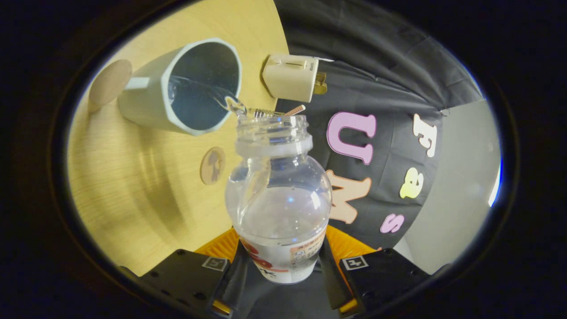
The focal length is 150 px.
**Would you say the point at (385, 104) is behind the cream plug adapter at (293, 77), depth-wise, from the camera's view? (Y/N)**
Y

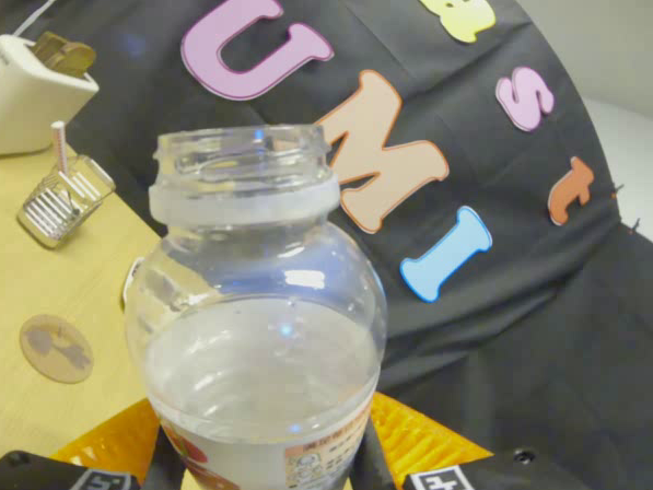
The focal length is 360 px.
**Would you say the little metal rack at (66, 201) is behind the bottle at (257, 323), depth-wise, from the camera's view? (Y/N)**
Y

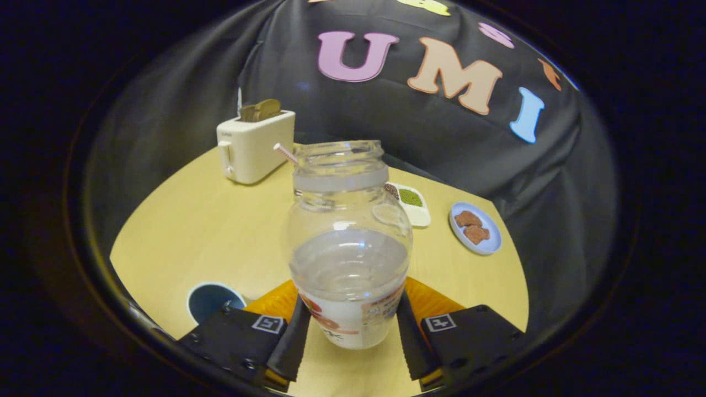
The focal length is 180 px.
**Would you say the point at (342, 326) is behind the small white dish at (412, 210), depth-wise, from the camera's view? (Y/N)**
N

